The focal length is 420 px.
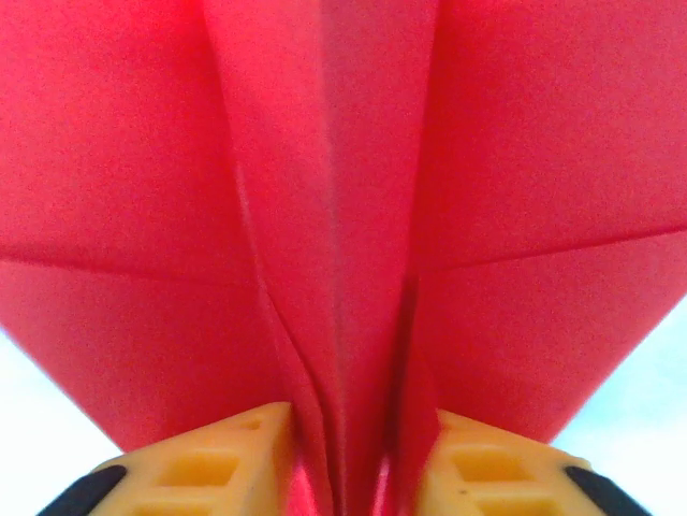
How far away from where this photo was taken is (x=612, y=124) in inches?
3.09

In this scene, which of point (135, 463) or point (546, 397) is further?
point (546, 397)

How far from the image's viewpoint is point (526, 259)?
0.270ft

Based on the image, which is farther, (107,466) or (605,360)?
(605,360)

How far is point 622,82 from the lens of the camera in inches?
3.02

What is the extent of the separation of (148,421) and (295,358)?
35 millimetres

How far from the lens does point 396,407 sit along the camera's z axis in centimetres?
8.3

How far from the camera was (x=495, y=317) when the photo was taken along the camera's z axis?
0.276 ft

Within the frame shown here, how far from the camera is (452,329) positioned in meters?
0.084

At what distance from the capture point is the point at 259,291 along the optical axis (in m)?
0.082

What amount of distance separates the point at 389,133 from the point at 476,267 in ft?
0.106

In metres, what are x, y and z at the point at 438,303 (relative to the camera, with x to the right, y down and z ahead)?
(0.018, 0.008, 0.083)

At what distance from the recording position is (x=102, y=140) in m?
0.074

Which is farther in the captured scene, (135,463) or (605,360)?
(605,360)

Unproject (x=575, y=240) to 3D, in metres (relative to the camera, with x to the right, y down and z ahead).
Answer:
(0.046, -0.004, 0.083)

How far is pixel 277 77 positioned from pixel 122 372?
63 millimetres

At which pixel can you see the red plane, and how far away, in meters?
(322, 161), 0.062 meters

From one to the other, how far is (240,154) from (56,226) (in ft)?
0.123
